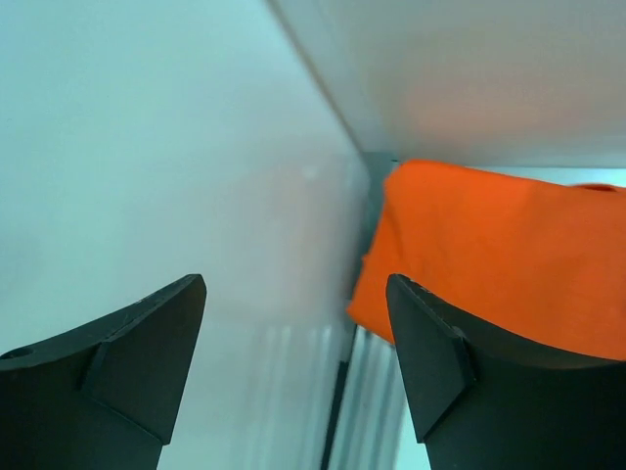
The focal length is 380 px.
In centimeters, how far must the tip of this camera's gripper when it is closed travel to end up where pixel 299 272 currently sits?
21.6

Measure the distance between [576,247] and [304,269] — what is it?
236 mm

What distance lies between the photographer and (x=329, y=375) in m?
0.416

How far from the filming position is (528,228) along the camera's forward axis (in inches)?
13.38

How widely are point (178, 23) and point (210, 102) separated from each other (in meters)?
0.048

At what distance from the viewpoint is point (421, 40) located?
272mm

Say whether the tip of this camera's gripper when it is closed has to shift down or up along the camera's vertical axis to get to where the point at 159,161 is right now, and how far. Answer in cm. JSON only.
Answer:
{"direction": "up", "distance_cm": 6.2}

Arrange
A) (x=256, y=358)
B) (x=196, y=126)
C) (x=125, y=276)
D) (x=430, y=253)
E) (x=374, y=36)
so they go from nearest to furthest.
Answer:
(x=125, y=276) → (x=196, y=126) → (x=374, y=36) → (x=256, y=358) → (x=430, y=253)

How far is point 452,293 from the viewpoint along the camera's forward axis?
1.158 feet

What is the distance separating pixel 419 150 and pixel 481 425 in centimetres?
38.6

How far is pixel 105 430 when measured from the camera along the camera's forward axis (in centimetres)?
7.9

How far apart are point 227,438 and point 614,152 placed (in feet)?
1.314

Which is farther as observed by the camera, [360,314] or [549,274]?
[360,314]

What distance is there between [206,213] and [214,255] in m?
0.029

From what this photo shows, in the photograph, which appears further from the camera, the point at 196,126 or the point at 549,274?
the point at 549,274

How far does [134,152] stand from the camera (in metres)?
0.203

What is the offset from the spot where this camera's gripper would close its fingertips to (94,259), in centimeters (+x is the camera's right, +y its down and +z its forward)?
(-10.0, -0.7, 3.9)

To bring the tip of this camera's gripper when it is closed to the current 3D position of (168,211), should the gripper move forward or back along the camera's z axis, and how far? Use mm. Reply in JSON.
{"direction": "forward", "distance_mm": 77}

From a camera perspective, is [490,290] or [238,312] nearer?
[238,312]

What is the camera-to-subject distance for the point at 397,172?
0.401m

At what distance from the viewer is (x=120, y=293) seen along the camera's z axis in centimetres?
20.3

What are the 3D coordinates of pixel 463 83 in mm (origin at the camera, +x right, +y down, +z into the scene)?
(125, -125, 302)

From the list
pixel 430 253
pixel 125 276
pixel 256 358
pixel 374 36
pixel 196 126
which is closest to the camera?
pixel 125 276

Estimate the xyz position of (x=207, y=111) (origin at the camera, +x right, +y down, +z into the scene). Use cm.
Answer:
(-6.4, -8.4, 24.7)

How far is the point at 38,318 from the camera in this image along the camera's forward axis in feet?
0.556

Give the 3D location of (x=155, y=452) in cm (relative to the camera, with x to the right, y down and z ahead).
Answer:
(-4.2, 5.8, 10.4)

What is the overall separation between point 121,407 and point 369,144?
400mm
